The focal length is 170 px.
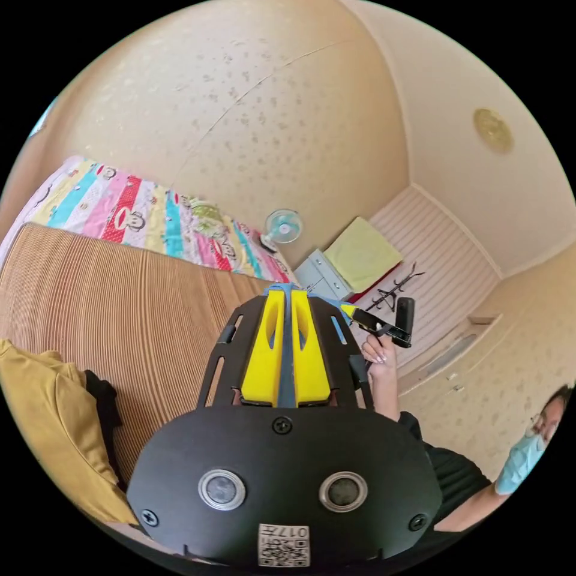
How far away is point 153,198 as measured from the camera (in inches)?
37.12

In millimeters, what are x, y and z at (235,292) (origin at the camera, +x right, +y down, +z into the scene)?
(-367, -15, 1096)

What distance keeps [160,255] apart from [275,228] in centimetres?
140.1

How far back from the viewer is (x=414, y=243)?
2635 mm

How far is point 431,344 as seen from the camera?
2.339 m

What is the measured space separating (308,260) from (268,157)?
2025 mm

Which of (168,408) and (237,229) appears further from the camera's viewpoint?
(237,229)

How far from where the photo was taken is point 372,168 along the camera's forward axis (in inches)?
80.09

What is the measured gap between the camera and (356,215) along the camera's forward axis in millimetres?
2894

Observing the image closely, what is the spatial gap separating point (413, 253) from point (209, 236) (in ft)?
10.845

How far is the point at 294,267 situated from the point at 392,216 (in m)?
2.303

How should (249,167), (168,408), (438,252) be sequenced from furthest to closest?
(438,252) → (249,167) → (168,408)

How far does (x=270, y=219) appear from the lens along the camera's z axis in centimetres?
186.2

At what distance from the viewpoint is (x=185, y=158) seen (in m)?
1.037

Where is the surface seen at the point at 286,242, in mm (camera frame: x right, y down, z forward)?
(-49, -646, 2045)

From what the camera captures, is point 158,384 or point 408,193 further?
point 408,193

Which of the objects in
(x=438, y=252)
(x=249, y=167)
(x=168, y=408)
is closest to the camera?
(x=168, y=408)

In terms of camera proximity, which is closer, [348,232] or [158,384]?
[158,384]

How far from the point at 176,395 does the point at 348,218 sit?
3347 millimetres

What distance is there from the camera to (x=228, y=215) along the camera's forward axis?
179.2cm

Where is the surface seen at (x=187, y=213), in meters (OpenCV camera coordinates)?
(-0.893, -0.699, 1.212)

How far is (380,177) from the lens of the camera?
2.261 meters

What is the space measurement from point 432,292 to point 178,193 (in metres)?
3.955
